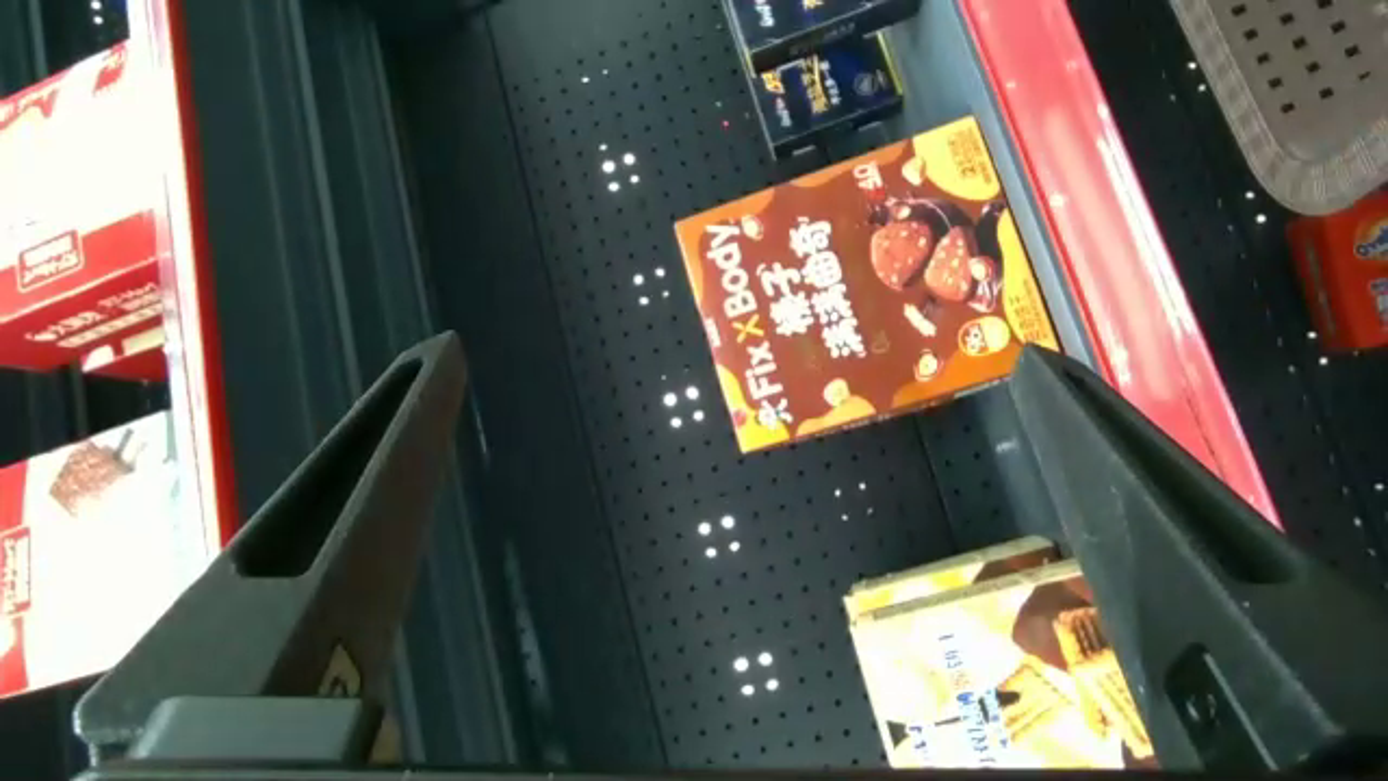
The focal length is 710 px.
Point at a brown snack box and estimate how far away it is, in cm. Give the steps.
Pixel: (870, 283)
Edges: (709, 348), (1019, 234)
Span in pixels = √((1019 - 709)² + (348 - 234)²) = 330 px
Real span ≈ 17.0 cm
Depth = focal length × real span / span in pixels = 710 × 17.0 / 330 = 36.6 cm
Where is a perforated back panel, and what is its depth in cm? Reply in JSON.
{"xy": [608, 434], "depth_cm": 62.8}
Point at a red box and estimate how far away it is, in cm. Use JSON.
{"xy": [79, 196], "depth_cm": 48.6}
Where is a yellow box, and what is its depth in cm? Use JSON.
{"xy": [998, 673], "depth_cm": 35.3}
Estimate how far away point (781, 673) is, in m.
0.572
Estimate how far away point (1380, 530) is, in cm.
50.2
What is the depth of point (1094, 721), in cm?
34.2
